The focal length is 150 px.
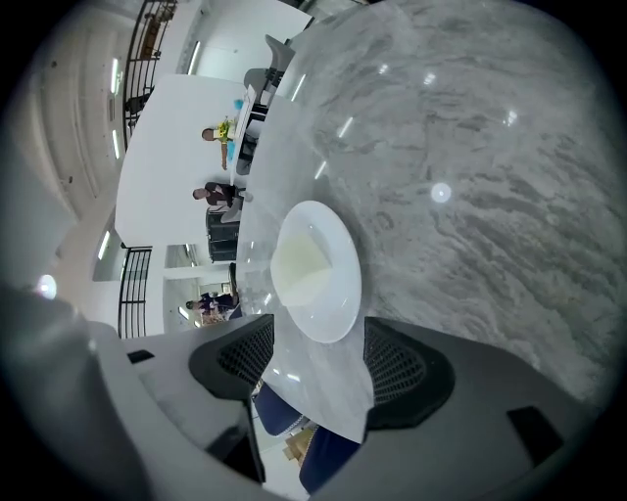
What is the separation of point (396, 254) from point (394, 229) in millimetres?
17

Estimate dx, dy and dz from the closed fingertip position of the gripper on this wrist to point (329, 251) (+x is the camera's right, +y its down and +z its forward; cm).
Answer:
(2.1, -4.7, 2.9)

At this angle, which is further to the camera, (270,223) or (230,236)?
(230,236)

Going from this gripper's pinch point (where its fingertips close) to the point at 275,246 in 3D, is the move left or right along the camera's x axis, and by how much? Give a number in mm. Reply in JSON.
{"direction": "left", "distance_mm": 65}

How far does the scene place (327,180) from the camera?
14.4cm

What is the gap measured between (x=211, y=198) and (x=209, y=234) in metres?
0.834

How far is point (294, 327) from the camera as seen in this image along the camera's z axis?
227 mm

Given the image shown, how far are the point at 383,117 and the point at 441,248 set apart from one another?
0.103 metres

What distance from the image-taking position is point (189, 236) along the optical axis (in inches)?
132.37

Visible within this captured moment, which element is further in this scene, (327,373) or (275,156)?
(275,156)

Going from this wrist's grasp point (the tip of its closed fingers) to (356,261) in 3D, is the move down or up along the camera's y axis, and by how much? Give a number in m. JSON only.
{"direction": "up", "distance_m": 0.041}

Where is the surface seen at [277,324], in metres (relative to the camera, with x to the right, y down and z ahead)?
(-0.080, 0.171, 0.294)

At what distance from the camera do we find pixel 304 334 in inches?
7.94

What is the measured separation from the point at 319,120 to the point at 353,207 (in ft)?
0.411

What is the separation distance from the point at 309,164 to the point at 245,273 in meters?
0.550

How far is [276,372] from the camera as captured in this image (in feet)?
1.192

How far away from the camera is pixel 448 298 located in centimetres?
6.5

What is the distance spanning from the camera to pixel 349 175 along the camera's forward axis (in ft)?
0.397

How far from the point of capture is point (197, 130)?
1.675 metres

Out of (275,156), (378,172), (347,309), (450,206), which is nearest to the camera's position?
(450,206)

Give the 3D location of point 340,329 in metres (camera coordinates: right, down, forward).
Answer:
(0.024, 0.077, 0.125)

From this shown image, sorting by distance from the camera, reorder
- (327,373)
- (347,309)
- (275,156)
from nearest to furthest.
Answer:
1. (347,309)
2. (327,373)
3. (275,156)

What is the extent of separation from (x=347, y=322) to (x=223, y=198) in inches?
121.76

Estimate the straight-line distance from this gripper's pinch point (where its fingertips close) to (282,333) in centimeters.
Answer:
21.9

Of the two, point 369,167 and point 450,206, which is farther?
point 369,167

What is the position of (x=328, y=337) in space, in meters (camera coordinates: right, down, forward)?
(0.014, 0.093, 0.136)

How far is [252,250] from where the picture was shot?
437 mm
